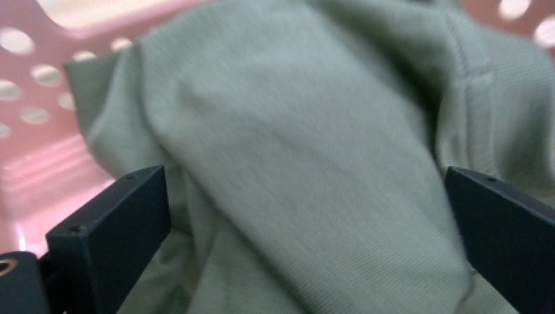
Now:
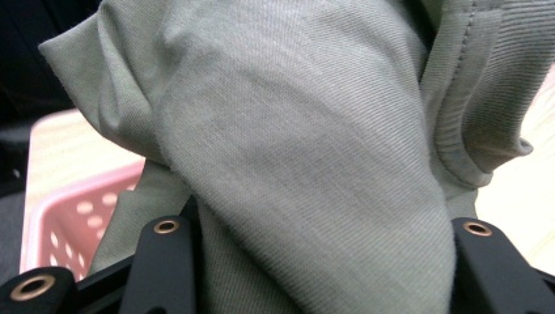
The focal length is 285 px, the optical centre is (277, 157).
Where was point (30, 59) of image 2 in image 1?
out of view
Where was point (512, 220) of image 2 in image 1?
out of view
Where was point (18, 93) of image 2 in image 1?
out of view
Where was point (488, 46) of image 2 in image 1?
moved
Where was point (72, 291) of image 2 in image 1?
on the gripper
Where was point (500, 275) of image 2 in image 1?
on the gripper
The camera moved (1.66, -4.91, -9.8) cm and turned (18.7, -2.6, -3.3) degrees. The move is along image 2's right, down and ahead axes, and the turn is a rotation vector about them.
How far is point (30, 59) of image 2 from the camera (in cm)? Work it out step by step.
Same point in image 1: out of view, so can't triangulate
Estimated depth ≈ 113.5 cm
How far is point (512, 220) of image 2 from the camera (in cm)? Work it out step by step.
Same point in image 1: out of view, so can't triangulate
Estimated depth ≈ 28.0 cm
